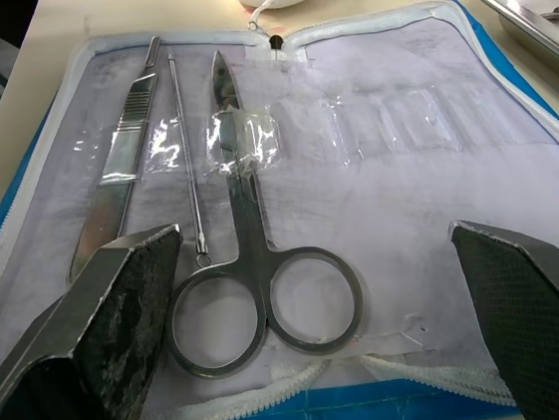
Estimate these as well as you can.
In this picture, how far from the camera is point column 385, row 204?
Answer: 11 cm
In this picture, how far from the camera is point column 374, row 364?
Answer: 8 cm
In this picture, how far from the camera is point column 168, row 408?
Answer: 8 cm
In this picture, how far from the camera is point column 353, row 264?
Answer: 10 cm
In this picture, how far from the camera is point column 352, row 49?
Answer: 16 cm
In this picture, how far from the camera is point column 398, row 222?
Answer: 11 cm
